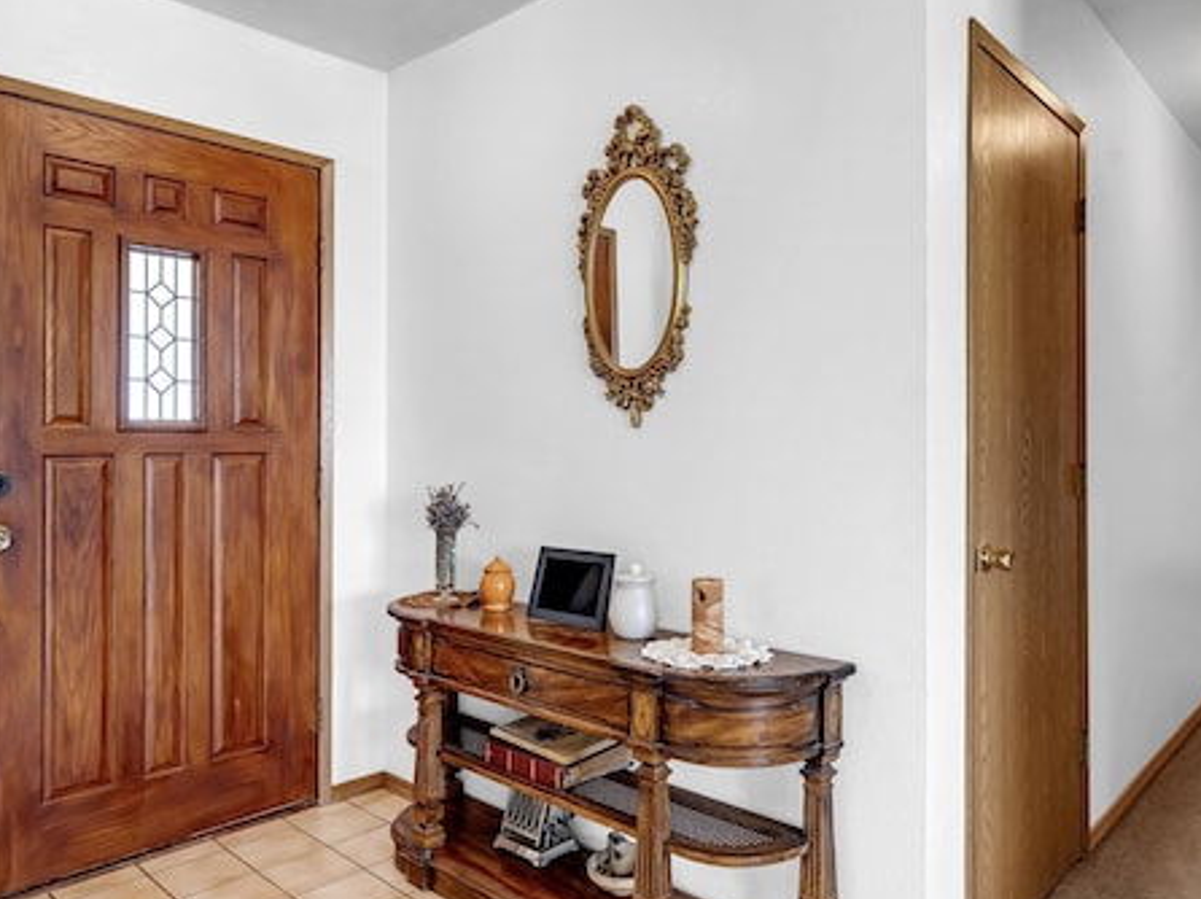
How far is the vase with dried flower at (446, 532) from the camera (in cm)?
270.3
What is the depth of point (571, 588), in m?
2.39
